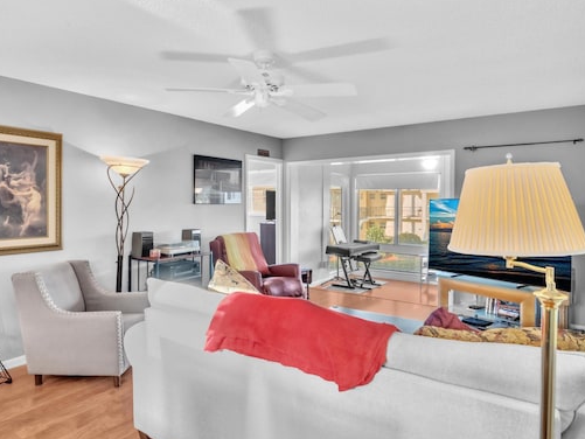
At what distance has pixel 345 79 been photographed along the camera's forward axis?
3329 millimetres

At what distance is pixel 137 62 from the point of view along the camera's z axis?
2874mm

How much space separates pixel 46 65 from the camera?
2.92m

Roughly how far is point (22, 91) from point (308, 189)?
14.3 ft

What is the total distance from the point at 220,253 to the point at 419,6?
3.29 metres

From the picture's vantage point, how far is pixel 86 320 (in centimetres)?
287

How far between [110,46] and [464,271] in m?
3.96

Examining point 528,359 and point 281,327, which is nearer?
point 528,359

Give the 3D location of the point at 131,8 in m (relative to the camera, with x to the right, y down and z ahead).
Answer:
(-0.85, -1.10, 2.08)

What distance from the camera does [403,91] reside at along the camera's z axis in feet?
12.2

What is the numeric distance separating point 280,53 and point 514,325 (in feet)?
10.6

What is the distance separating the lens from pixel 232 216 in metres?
5.47

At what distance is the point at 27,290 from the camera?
291cm

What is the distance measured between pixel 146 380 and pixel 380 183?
6.27 metres

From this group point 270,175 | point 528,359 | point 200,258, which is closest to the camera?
point 528,359

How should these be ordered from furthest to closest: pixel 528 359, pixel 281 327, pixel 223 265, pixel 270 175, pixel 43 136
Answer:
pixel 270 175 > pixel 43 136 > pixel 223 265 > pixel 281 327 > pixel 528 359

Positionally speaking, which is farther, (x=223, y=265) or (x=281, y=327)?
(x=223, y=265)

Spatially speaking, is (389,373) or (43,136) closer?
(389,373)

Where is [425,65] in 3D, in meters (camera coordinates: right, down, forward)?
(0.97, -1.13, 3.04)

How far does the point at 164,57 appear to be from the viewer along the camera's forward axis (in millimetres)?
2791

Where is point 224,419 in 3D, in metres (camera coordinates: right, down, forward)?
(-0.30, 0.88, 1.79)

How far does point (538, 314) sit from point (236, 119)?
3792 mm

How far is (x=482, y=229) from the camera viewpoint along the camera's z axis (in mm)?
1044
